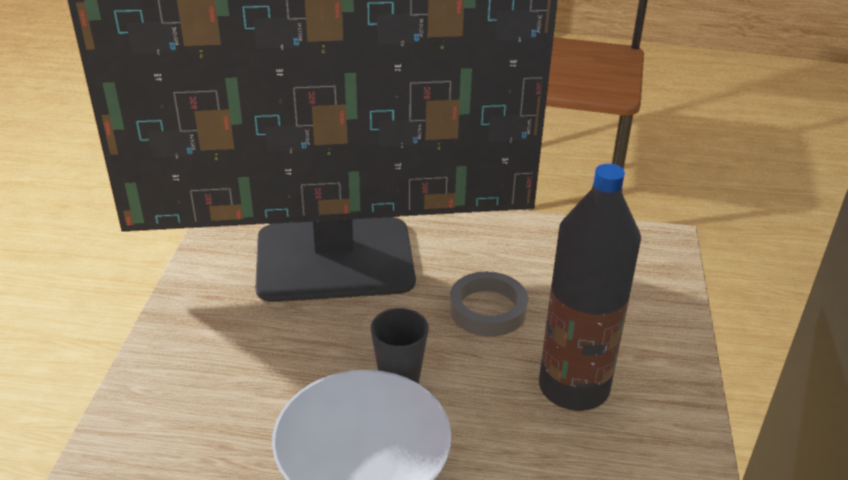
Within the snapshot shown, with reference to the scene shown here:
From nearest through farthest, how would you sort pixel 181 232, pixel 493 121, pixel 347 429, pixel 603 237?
pixel 603 237 < pixel 347 429 < pixel 493 121 < pixel 181 232

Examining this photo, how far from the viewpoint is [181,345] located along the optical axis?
1163 millimetres

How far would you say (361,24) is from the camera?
42.79 inches

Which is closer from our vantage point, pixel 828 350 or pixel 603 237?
pixel 603 237

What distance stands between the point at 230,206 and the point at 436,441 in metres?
0.437

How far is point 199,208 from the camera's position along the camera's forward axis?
121.9 centimetres

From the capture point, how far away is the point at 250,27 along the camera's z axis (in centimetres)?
107.3

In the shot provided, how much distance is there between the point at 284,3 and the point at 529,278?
0.502 metres

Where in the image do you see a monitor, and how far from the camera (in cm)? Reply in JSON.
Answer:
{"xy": [317, 123], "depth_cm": 116.2}

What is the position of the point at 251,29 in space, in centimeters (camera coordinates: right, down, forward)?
(-20.3, -24.8, 107.5)

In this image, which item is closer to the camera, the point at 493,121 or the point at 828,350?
the point at 493,121

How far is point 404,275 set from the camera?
1.265 m

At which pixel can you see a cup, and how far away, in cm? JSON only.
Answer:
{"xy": [400, 334], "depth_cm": 110.8}

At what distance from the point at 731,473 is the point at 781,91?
299.0cm

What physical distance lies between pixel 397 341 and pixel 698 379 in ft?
1.232

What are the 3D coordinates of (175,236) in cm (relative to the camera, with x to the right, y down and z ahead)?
(-77.4, -1.1, 284.8)

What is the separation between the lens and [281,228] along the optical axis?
134.6 cm

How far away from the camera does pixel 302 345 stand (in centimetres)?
116.7

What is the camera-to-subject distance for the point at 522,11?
43.34 inches
